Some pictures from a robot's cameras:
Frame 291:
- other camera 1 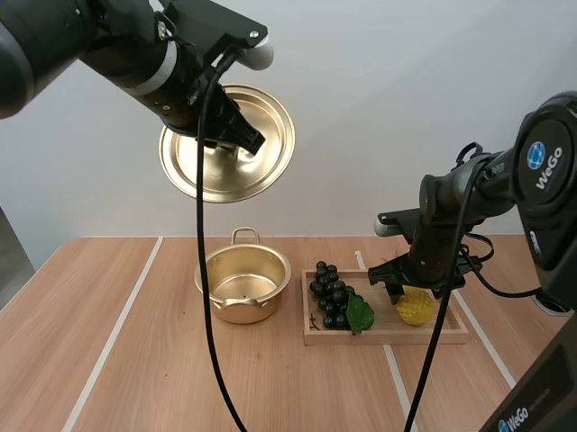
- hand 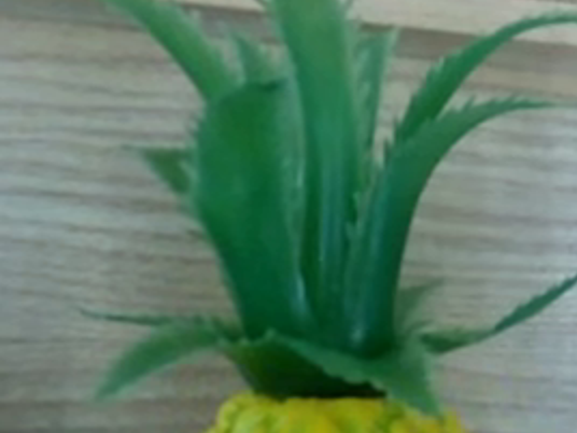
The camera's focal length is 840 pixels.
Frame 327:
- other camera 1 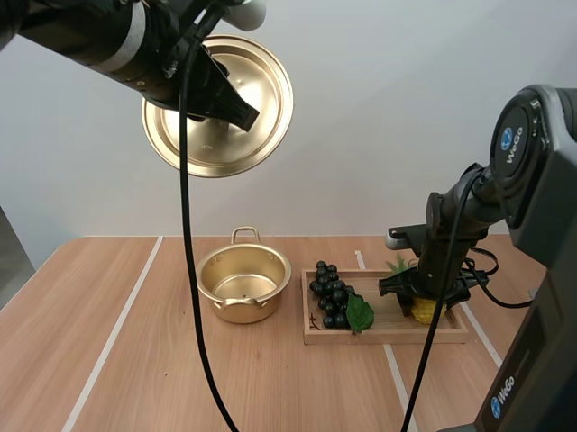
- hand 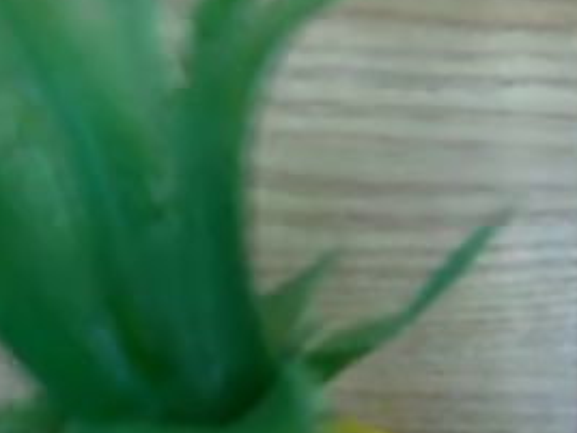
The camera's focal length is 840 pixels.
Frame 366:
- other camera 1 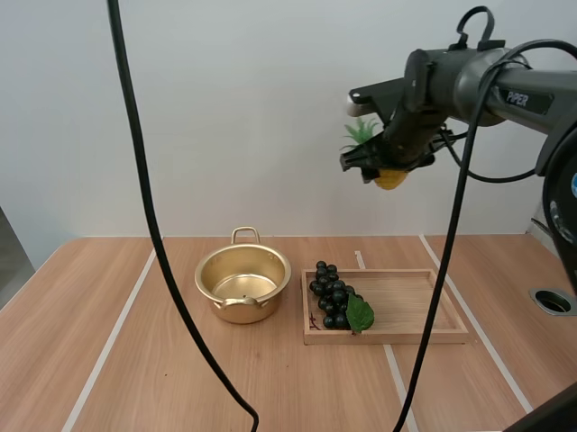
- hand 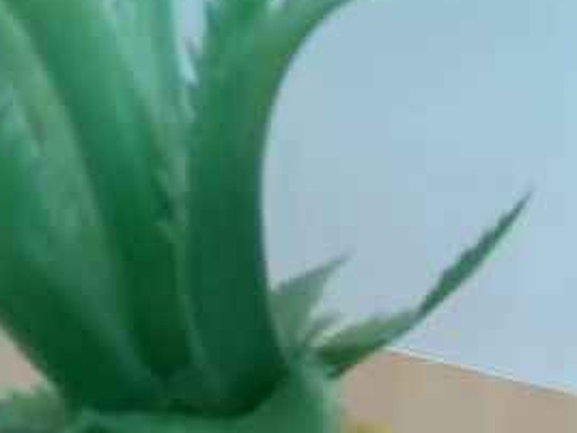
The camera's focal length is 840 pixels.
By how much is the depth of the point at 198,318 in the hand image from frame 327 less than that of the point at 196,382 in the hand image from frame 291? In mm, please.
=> 67 mm
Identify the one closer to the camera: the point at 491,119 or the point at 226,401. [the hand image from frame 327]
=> the point at 226,401
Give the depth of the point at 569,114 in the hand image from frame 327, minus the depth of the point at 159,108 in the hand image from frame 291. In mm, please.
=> -43 mm
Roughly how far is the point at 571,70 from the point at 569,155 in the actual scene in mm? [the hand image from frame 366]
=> 36 mm
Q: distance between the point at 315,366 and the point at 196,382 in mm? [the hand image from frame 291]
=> 52 mm
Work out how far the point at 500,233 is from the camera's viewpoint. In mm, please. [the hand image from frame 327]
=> 127 mm
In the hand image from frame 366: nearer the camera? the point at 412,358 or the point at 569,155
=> the point at 569,155
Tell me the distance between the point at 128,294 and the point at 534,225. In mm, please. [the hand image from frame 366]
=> 212 mm
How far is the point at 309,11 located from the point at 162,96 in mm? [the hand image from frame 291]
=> 65 mm
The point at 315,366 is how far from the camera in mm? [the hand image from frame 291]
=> 115 mm
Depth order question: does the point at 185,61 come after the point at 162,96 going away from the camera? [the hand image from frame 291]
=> no
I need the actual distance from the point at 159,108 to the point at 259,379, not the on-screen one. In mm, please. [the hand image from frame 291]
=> 72 mm
